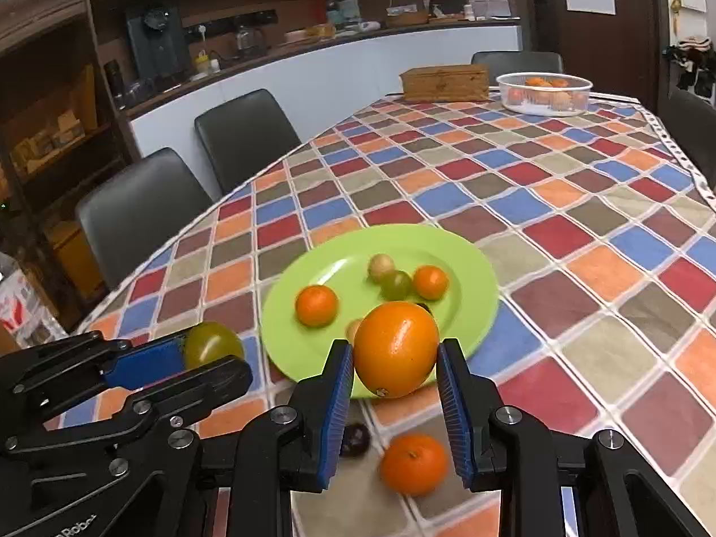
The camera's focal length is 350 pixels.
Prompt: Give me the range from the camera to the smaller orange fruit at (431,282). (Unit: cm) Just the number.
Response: 30.7

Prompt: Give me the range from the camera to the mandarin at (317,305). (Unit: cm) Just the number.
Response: 30.1

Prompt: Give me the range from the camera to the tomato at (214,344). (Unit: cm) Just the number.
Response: 12.8

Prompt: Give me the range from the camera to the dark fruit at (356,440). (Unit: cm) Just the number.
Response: 20.6

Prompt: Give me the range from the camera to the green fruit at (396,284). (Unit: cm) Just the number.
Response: 31.9

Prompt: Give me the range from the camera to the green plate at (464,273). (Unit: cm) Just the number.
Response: 32.7

